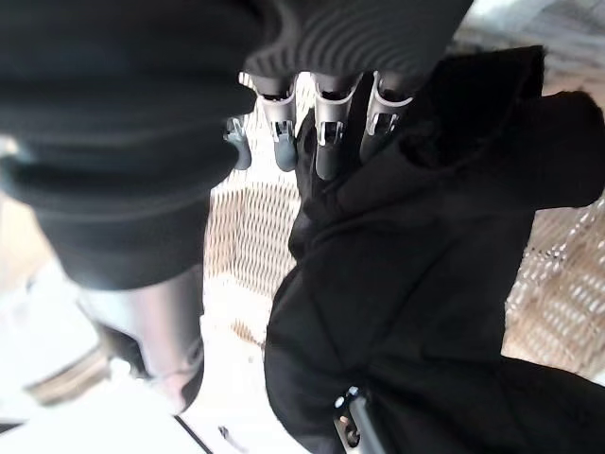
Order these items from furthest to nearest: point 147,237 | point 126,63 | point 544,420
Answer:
point 544,420 > point 147,237 > point 126,63

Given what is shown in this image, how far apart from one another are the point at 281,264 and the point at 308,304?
0.609 ft

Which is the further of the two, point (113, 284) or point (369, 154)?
point (369, 154)

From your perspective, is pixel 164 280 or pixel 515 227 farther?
pixel 515 227

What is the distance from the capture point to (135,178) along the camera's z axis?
5.4 centimetres

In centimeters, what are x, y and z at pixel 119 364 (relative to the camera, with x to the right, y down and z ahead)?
(-4.6, 3.4, 8.2)

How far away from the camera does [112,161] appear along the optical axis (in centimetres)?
5.1

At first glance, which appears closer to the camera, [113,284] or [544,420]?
[113,284]

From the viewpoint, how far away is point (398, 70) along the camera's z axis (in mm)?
82

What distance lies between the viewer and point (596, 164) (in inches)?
4.86

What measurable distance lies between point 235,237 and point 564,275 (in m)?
0.303

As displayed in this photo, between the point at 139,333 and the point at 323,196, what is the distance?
0.109 metres

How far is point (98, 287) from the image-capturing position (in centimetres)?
6.8

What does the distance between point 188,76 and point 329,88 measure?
2.86 inches

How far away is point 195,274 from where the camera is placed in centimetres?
8.0

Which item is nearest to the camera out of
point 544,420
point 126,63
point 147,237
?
point 126,63

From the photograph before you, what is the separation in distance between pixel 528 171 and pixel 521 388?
9.1cm

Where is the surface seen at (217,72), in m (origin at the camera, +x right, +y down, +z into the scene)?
(-0.013, -0.030, 0.053)

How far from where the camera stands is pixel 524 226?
13.9cm

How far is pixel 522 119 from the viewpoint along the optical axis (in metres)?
0.132

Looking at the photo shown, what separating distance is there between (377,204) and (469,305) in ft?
0.199

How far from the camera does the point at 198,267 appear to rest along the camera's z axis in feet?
0.265

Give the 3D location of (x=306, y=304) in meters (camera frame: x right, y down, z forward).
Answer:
(0.009, 0.030, 0.144)
